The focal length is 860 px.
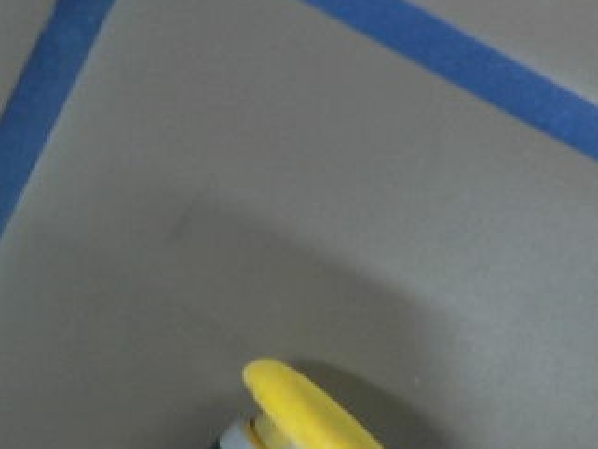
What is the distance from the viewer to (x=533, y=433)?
187mm

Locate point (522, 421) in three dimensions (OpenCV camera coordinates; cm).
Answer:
(4.7, 4.2, 18.6)

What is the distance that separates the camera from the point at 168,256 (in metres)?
0.172

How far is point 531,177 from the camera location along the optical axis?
0.604 feet

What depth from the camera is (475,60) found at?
0.181m

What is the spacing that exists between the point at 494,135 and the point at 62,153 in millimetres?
87

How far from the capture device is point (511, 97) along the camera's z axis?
18.2 cm

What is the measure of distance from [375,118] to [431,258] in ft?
0.101

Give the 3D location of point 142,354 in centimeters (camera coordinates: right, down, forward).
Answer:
(-3.2, 2.6, 17.2)

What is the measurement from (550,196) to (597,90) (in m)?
0.024

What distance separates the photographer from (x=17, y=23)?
0.165m

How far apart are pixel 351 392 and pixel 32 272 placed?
70mm

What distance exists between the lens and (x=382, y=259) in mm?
180

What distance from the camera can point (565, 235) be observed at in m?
0.186

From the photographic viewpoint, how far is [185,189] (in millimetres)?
172

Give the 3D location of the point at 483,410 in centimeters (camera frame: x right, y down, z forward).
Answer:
(3.9, 3.9, 18.5)

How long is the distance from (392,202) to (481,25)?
1.56 inches

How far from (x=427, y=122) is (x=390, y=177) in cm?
1.3
